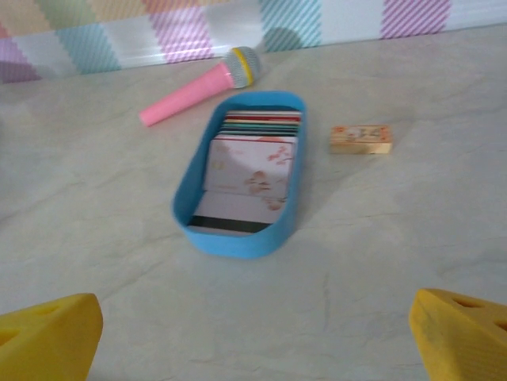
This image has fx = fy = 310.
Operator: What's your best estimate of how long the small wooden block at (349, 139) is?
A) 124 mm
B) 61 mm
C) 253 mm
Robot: B) 61 mm
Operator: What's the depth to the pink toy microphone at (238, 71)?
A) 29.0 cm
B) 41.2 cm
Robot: B) 41.2 cm
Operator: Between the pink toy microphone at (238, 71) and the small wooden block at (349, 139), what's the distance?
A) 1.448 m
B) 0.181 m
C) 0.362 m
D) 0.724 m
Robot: B) 0.181 m
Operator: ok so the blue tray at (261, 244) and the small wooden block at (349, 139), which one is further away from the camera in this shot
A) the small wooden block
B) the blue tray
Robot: A) the small wooden block
